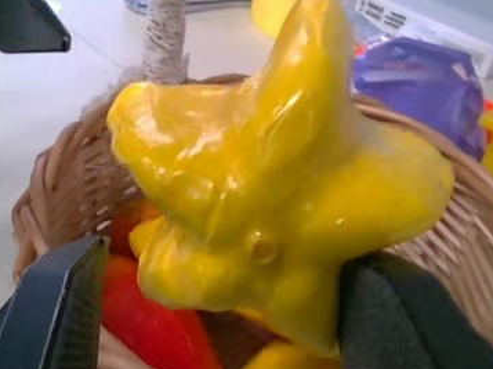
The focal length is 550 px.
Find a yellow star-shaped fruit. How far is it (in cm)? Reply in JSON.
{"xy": [274, 184], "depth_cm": 8.6}
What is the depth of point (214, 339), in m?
0.23
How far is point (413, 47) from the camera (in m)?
0.36
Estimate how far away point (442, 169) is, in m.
0.09
